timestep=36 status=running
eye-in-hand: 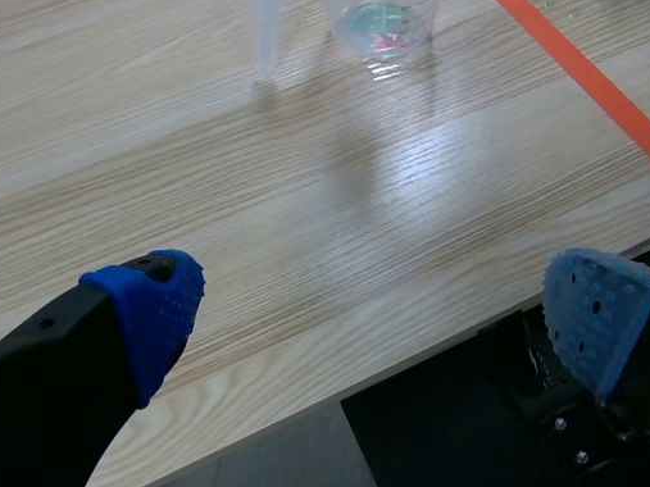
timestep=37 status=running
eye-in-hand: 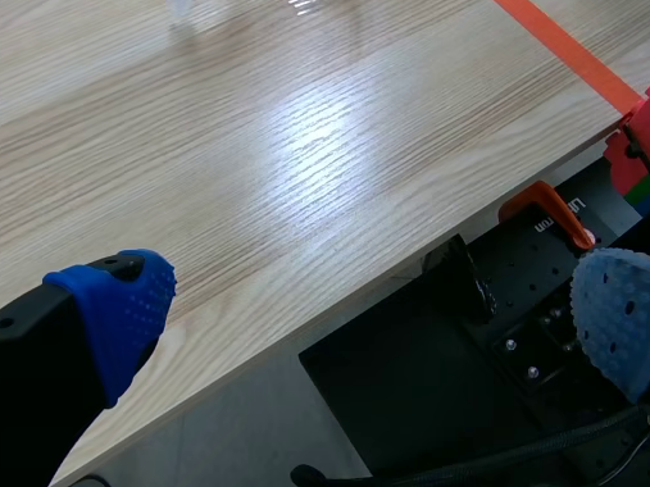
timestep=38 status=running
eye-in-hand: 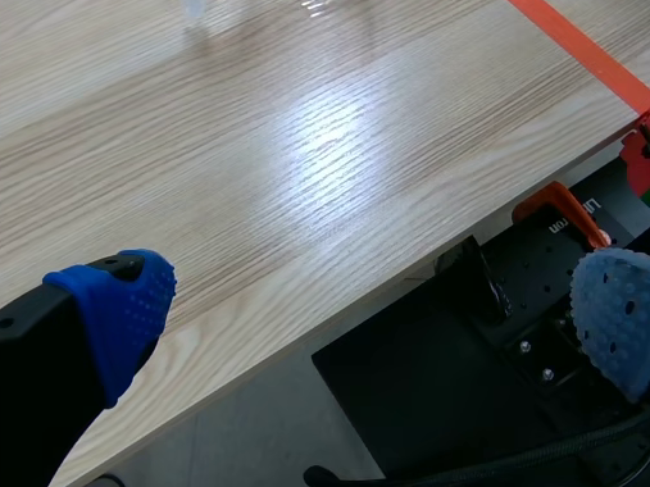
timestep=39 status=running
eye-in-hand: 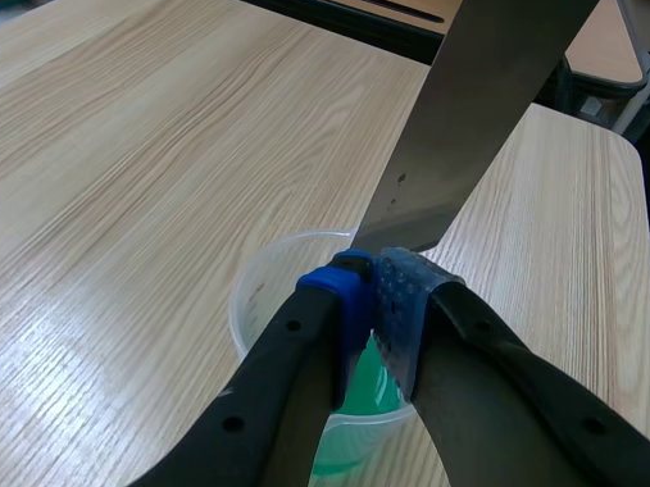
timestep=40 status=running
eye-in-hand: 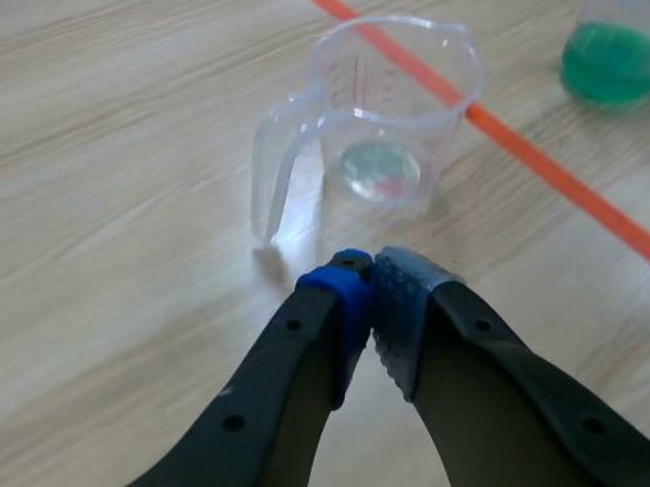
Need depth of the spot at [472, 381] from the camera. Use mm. 81 millimeters
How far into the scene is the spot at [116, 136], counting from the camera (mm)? 352 millimeters
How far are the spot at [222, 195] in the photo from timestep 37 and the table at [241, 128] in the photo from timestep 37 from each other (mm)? 45 millimeters
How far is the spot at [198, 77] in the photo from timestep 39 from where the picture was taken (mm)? 459 millimeters
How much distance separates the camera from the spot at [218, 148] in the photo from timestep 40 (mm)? 348 millimeters
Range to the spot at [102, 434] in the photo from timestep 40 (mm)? 236 millimeters
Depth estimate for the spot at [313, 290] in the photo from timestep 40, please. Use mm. 102 millimeters
